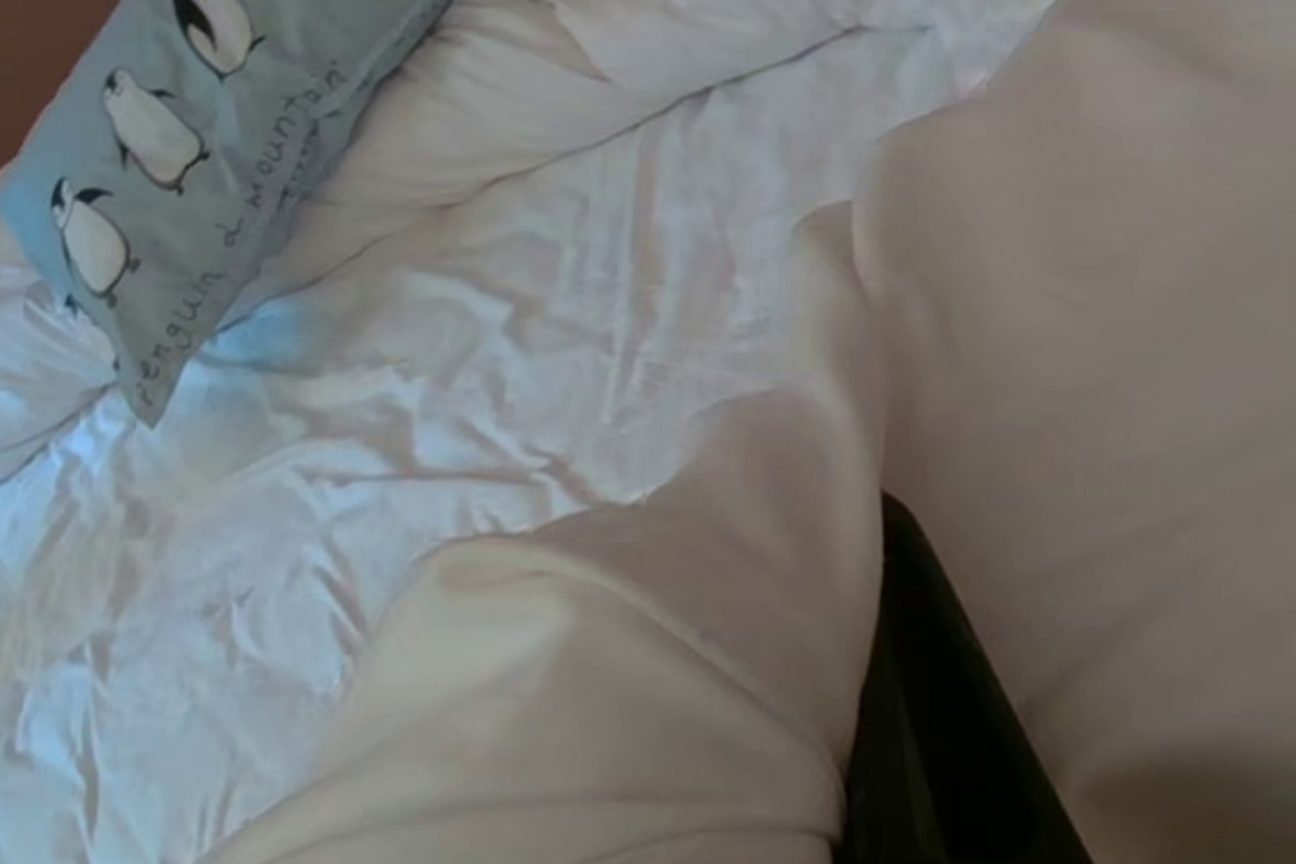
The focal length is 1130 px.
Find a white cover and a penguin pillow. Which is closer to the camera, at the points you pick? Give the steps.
White cover: pixel (124, 579), depth ≈ 108.1 cm
Penguin pillow: pixel (273, 13), depth ≈ 97.9 cm
Comparison: 97.9 < 108.1
Closer: penguin pillow
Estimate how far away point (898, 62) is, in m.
0.88
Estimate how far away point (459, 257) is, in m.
1.07
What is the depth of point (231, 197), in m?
1.04
